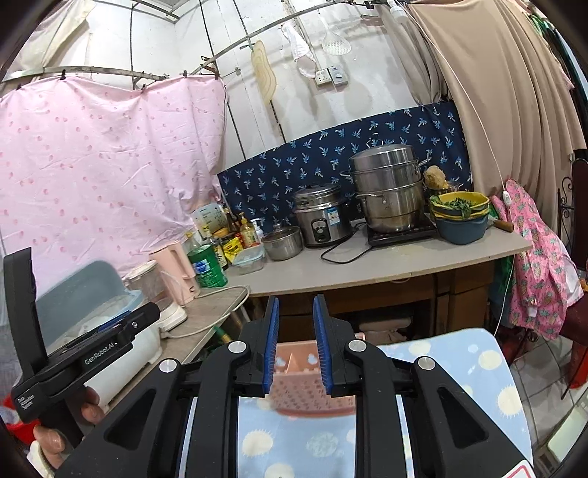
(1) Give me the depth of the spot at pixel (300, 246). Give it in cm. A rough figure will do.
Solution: Roughly 105 cm
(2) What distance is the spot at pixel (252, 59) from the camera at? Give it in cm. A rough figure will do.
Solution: Roughly 93 cm
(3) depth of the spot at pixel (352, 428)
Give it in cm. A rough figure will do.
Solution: Roughly 28 cm
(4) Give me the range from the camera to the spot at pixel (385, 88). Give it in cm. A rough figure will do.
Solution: Roughly 97 cm
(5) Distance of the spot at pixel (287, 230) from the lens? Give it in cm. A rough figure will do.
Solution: Roughly 104 cm
